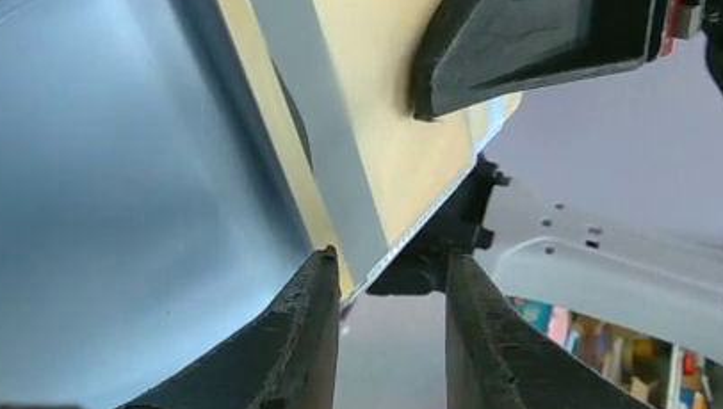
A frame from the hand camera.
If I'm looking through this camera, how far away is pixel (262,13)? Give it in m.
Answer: In this image, the depth of pixel (262,13) is roughly 0.128 metres.
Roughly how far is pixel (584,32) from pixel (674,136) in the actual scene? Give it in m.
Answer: Pixel (584,32) and pixel (674,136) sit about 0.562 metres from each other.
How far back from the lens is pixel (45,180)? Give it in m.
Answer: Measured from the camera, pixel (45,180) is 0.118 metres away.
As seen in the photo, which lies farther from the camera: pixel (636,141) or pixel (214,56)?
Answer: Ranking pixel (636,141) and pixel (214,56) by depth, the farther comes out as pixel (636,141).
